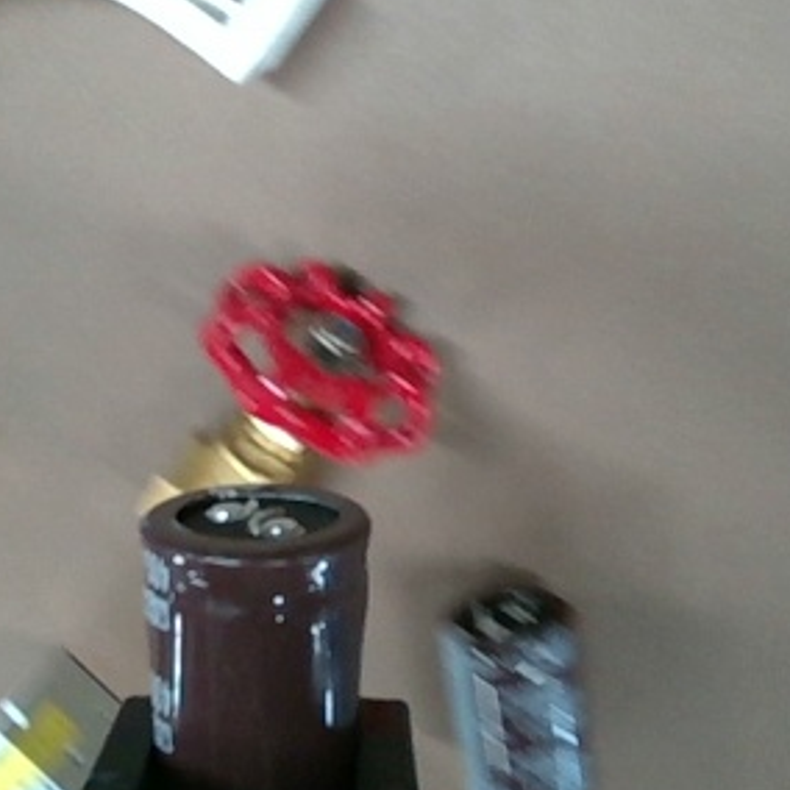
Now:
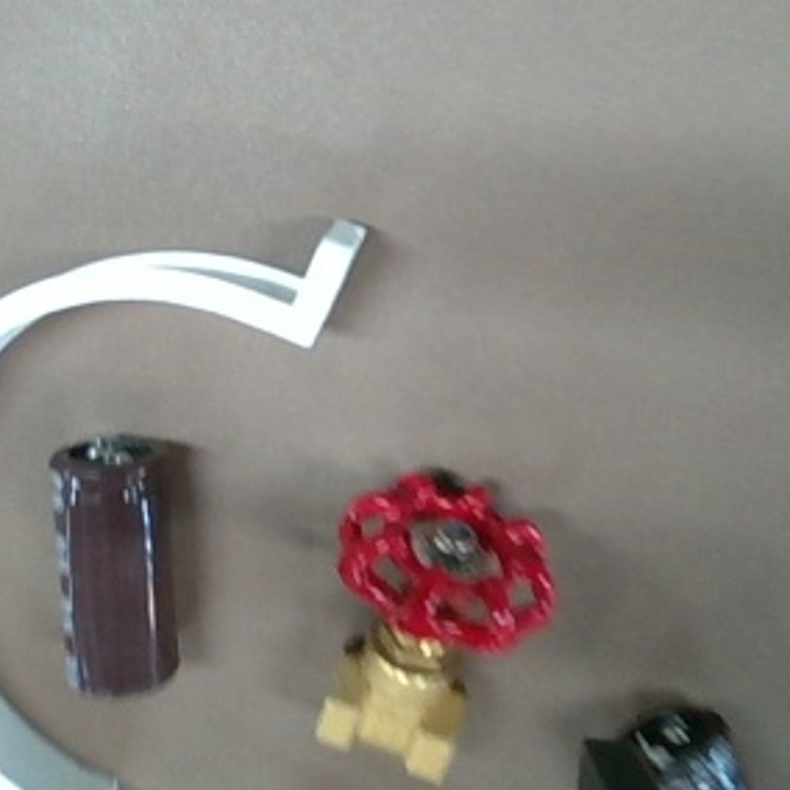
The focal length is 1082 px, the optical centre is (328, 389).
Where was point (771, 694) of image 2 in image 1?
[631, 601]
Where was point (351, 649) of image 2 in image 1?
[203, 438]
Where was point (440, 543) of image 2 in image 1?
[319, 335]
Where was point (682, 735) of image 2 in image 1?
[526, 615]
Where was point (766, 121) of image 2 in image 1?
out of view
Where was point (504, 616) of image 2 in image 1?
[366, 426]
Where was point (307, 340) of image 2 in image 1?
[237, 76]
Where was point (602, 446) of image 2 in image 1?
[528, 288]
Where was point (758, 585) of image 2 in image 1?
[650, 482]
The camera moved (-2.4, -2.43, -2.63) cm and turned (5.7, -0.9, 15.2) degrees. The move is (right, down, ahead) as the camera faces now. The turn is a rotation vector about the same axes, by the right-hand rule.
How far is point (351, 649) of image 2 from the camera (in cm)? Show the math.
Match in image 1: (203, 438)
Lens distortion: small
Corrected for the turn = (203, 438) rotated by (-5.7, 0.9, -15.2) degrees = (250, 575)
Parallax in x = 250 − 351 = -101 px
Pixels from centre = 250 − 328 = -78 px
Depth = (focal length × move right − pixels from centre × move ahead) ÷ parallax = (1082 × (-2.4) − (-78) × (-2.63)) ÷ (-101) = (-2596.8 − 205.14) ÷ (-101) = -2801.94 ÷ (-101) = 27.7 cm
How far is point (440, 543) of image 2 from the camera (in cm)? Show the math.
Match in image 1: (319, 335)
Lens distortion: small
Corrected for the turn = (319, 335) rotated by (-5.7, 0.9, -15.2) degrees = (336, 443)
Parallax in x = 336 − 440 = -104 px
Pixels from centre = 336 − 328 = 8 px
Depth = (focal length × move right − pixels from centre × move ahead) ÷ parallax = (1082 × (-2.4) − 8 × (-2.63)) ÷ (-104) = (-2596.8 − (-21.04)) ÷ (-104) = -2575.76 ÷ (-104) = 24.8 cm
